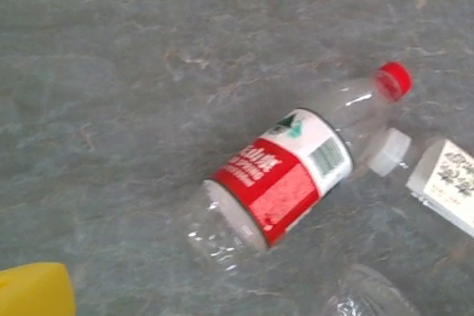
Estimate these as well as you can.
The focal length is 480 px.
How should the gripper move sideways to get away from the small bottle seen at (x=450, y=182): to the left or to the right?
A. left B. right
A
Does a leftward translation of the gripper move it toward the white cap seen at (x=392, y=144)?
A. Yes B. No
B
